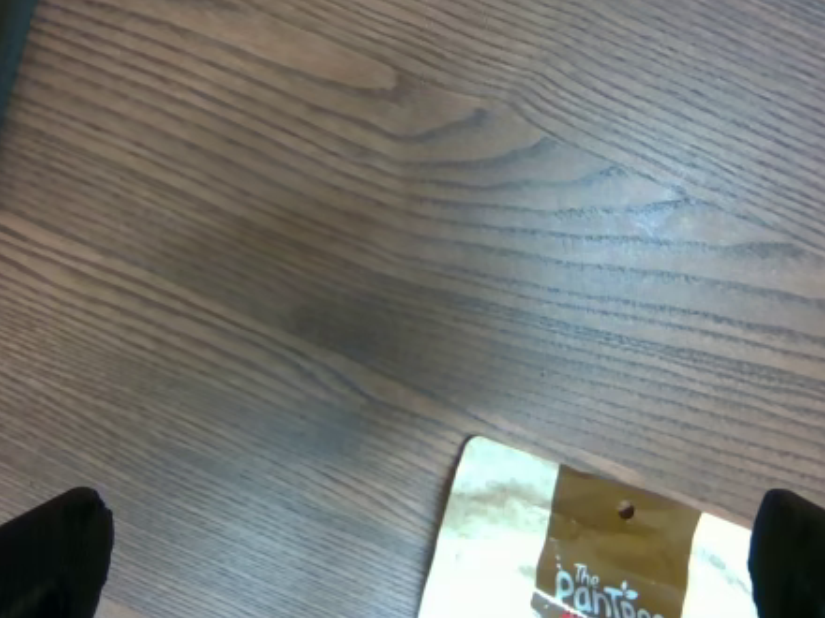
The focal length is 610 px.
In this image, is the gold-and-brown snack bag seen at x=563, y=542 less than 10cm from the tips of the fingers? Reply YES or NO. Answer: NO
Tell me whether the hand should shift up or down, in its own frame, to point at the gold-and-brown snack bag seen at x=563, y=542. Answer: down
